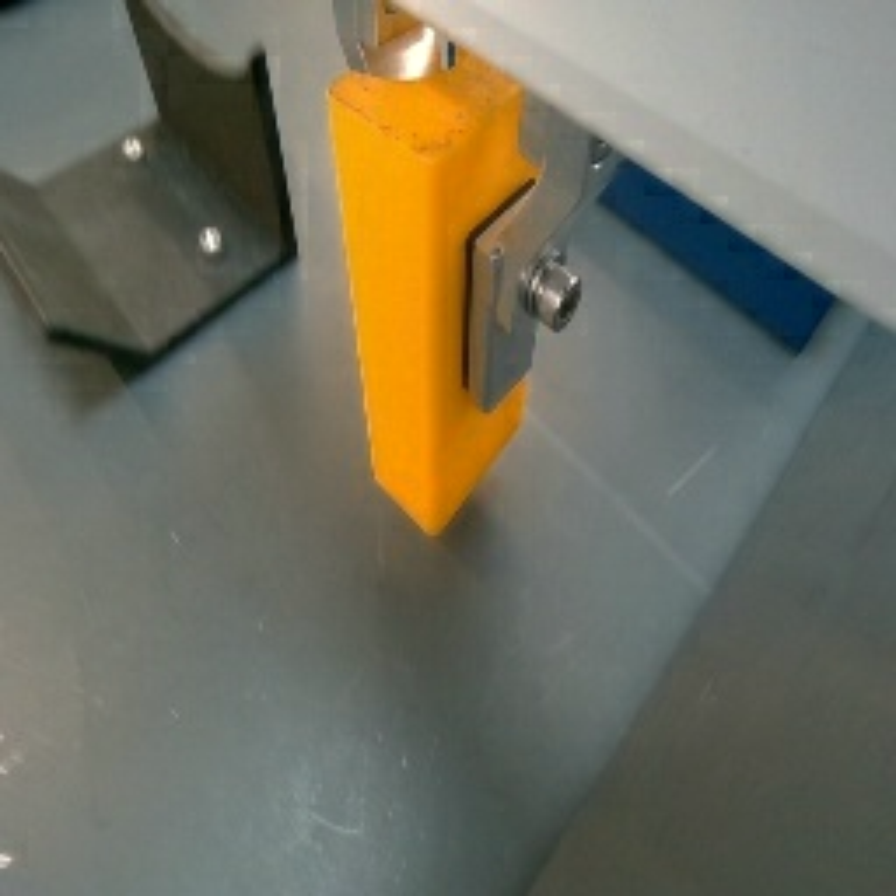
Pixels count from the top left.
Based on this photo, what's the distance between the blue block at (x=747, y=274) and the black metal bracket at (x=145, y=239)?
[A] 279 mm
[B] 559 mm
[A] 279 mm
